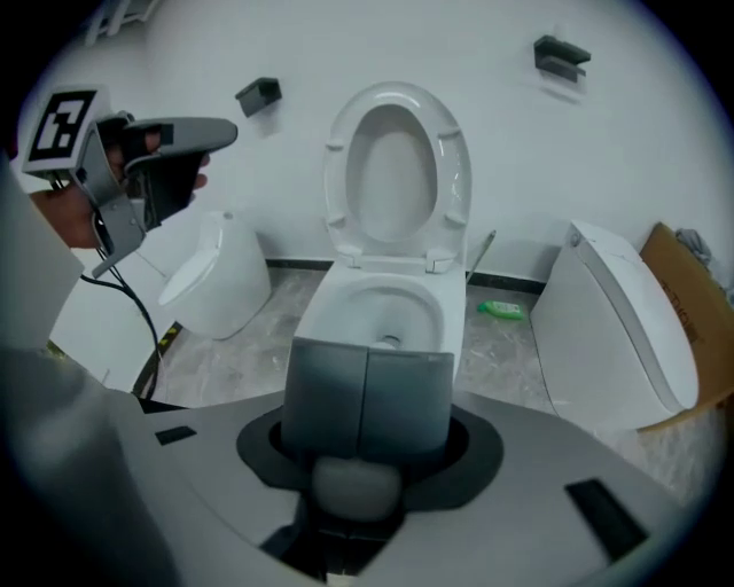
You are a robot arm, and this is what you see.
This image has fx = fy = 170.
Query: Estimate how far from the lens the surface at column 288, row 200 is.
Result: 840mm
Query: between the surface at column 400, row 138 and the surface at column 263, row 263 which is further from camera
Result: The surface at column 263, row 263
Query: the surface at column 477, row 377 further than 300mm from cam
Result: Yes
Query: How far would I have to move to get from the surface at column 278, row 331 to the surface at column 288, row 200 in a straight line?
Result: 738mm
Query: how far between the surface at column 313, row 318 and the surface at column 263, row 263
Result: 824mm
